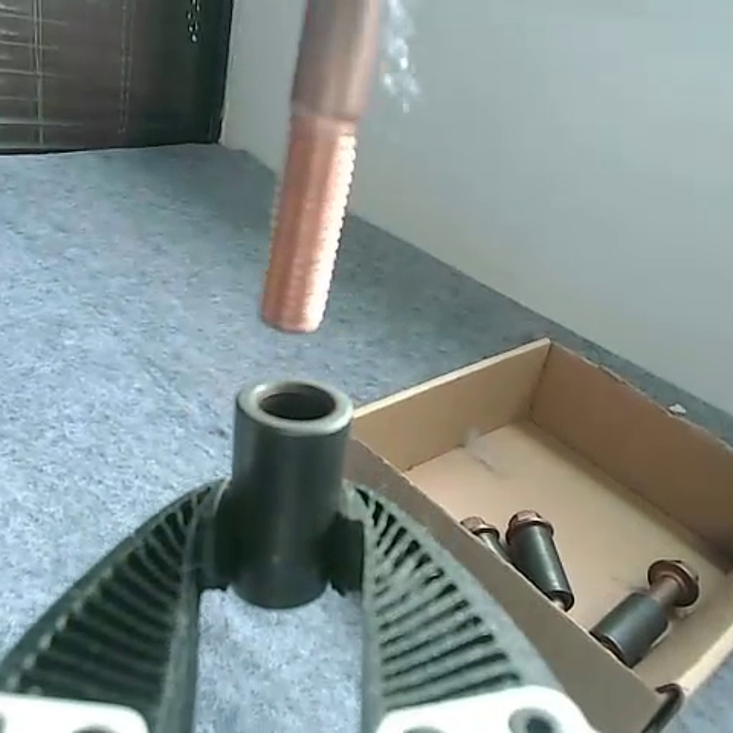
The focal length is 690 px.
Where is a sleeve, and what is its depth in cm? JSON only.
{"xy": [290, 490], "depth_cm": 10.3}
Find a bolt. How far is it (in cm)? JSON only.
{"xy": [310, 168], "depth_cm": 8.1}
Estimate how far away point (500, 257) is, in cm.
54.1
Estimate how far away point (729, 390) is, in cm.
44.3
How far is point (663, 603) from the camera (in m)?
0.277
